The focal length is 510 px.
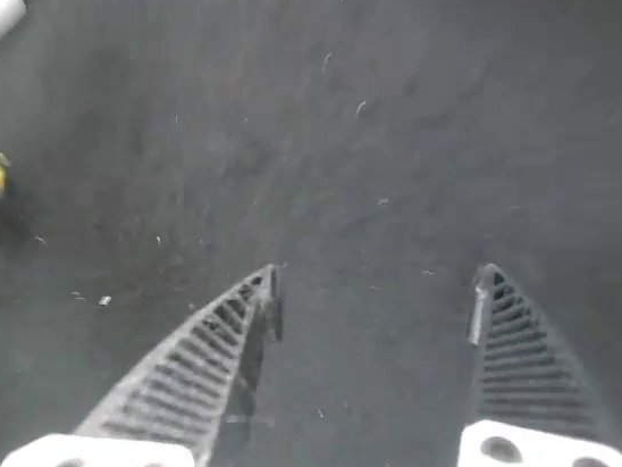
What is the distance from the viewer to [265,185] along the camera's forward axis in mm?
245

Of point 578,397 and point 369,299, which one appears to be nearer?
point 578,397

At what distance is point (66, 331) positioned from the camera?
24.6cm

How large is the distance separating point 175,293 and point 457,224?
0.14 m

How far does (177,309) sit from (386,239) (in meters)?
0.10

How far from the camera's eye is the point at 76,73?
251 mm

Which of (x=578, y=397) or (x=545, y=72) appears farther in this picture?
(x=545, y=72)

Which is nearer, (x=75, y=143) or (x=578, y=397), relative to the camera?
(x=578, y=397)

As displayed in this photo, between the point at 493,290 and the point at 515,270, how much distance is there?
13.3cm

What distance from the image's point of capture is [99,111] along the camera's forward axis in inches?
9.82

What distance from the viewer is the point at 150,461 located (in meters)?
0.07

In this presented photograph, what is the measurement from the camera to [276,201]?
245mm

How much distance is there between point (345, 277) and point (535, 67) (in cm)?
13.6

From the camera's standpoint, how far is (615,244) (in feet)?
0.78

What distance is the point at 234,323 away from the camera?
0.363 ft

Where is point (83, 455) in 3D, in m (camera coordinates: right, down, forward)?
(-0.032, 0.031, 0.075)

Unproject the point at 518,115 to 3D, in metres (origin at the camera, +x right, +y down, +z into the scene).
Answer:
(0.099, -0.056, 0.243)

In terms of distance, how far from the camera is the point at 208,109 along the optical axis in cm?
24.8

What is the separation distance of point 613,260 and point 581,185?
0.04m

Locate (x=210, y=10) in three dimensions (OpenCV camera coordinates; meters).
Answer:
(-0.049, -0.109, 0.251)

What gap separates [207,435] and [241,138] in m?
0.18
